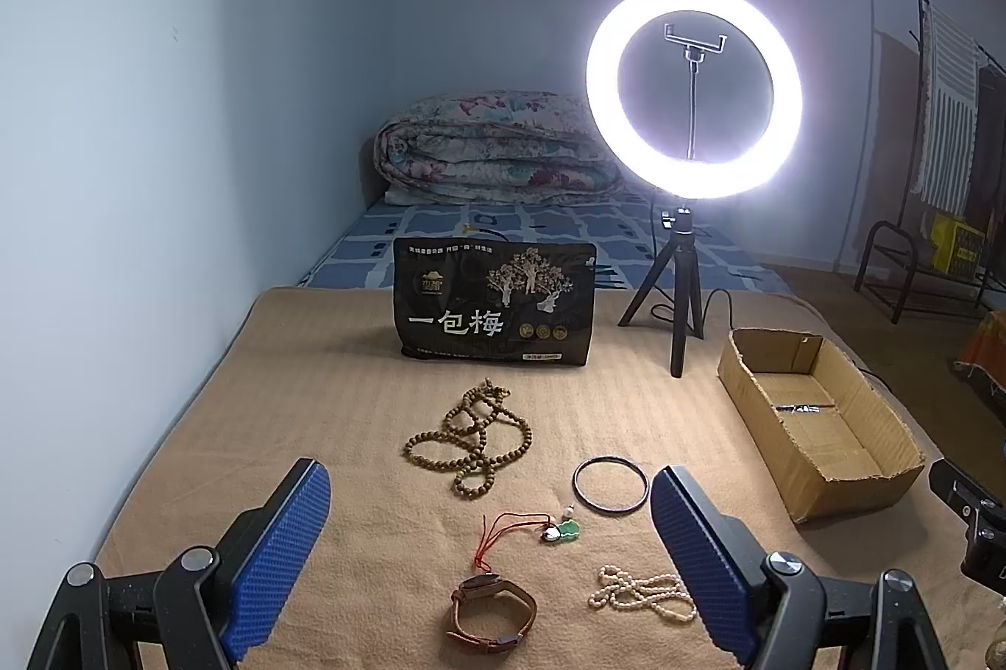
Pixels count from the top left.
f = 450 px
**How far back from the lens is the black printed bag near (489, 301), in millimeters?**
528 millimeters

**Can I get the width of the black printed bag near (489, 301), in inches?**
5.6 inches

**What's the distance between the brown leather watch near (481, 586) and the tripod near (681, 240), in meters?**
0.444 meters

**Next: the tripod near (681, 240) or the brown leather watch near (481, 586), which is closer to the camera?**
the brown leather watch

